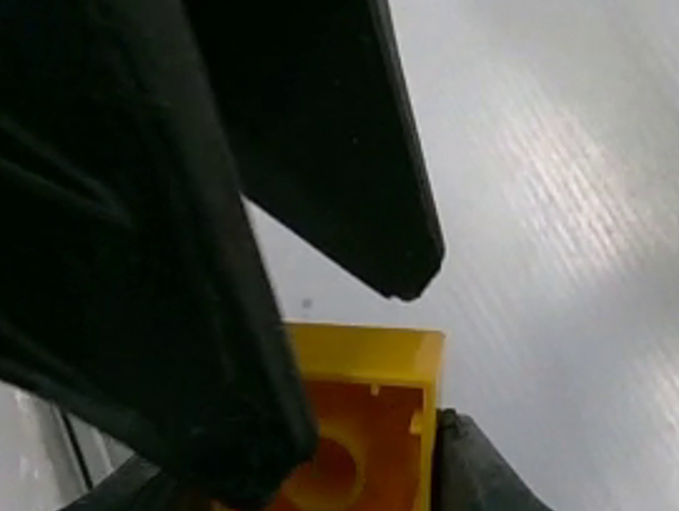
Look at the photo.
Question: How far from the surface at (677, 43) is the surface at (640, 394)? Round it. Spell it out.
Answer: twelve centimetres

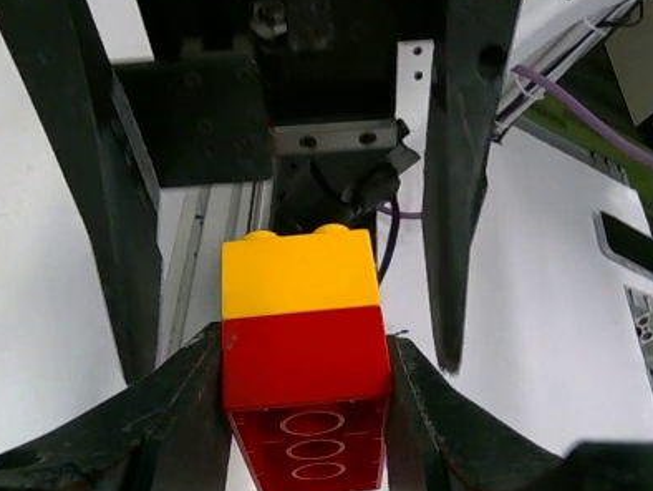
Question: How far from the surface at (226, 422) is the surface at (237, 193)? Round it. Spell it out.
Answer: forty-seven centimetres

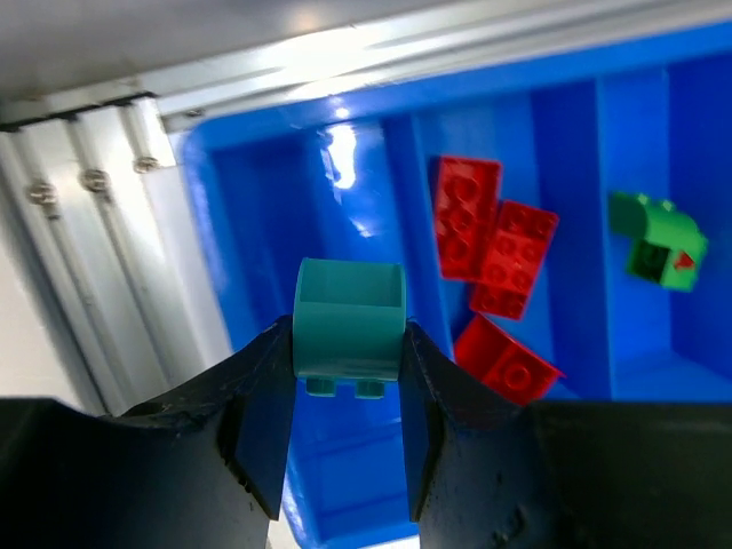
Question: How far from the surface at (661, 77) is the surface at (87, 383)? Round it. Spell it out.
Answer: thirty-eight centimetres

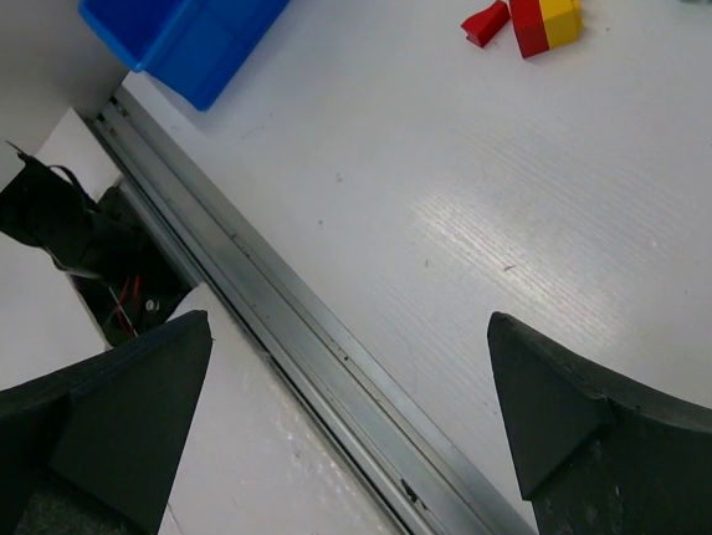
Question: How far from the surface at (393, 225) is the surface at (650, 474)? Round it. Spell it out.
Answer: thirty-one centimetres

